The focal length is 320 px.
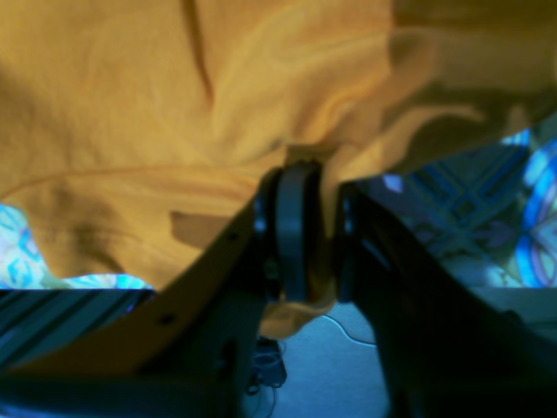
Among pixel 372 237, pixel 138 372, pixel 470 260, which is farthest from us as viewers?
pixel 470 260

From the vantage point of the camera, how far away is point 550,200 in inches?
3.85

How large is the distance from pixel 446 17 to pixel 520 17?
0.067 ft

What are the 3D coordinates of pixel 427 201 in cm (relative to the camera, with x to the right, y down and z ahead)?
(5.3, -0.3, 10.7)

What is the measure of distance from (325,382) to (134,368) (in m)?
1.165

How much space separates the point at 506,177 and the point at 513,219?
1.6 centimetres

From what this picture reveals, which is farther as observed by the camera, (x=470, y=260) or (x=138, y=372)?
(x=470, y=260)

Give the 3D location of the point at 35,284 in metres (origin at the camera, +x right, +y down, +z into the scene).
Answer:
(-0.112, 0.035, 0.160)

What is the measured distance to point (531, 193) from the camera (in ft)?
0.323

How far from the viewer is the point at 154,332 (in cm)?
5.8

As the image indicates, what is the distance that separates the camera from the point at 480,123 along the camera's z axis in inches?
3.63

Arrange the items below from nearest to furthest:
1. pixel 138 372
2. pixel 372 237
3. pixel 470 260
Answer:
1. pixel 138 372
2. pixel 372 237
3. pixel 470 260

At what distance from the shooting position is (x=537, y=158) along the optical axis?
9.4 centimetres

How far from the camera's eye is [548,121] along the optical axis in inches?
3.53

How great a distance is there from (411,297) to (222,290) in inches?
1.54

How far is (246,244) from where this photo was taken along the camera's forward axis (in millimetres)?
83

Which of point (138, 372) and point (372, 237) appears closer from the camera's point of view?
point (138, 372)

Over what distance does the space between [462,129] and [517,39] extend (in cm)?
2.8

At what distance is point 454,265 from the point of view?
0.114 m

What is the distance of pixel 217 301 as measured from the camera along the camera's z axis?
66 mm

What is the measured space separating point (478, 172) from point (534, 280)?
0.050 m

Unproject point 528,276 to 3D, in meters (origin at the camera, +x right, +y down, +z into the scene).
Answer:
(0.094, 0.025, 0.109)
